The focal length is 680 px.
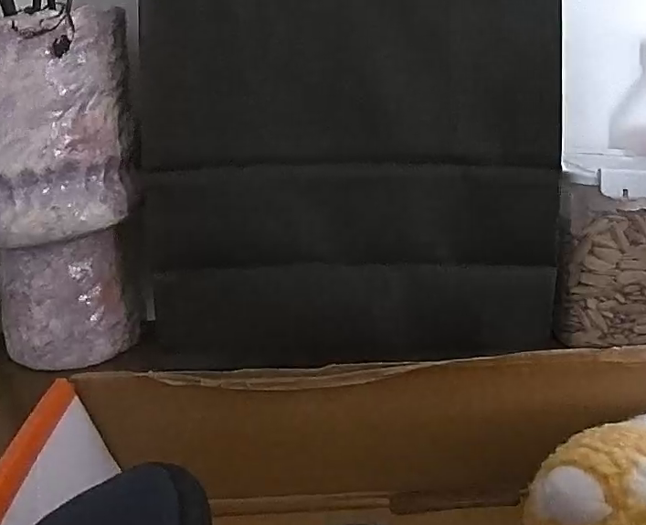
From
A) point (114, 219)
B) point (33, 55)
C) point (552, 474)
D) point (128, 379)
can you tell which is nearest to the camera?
point (552, 474)

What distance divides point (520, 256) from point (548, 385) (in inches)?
6.18

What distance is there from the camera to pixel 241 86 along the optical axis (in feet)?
1.328

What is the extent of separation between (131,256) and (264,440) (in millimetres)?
241

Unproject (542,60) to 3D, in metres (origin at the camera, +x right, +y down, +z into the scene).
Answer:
(0.126, -0.123, 0.379)

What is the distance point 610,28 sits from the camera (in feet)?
1.597

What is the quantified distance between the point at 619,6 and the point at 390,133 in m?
0.242

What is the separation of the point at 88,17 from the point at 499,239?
294 millimetres

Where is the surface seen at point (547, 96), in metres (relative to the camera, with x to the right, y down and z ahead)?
(0.131, -0.102, 0.384)

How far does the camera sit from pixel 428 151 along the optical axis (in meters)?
0.406

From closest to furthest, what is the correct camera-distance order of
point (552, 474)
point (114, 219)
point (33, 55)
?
point (552, 474) < point (33, 55) < point (114, 219)

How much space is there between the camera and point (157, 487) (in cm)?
16.3

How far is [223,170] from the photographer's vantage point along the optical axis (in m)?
0.417

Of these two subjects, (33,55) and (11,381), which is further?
(11,381)

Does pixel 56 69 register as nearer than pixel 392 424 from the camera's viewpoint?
No

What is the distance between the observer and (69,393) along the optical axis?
26.2cm

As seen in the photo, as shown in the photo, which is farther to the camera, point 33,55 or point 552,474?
point 33,55

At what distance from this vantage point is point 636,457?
0.201 metres

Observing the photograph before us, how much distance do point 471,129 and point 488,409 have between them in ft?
0.625

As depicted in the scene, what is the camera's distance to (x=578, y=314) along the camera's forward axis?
43.6 centimetres

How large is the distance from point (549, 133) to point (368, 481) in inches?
9.23

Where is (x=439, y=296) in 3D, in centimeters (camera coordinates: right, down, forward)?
(7.3, 2.1, 42.5)

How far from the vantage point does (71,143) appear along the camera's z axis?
0.407 m
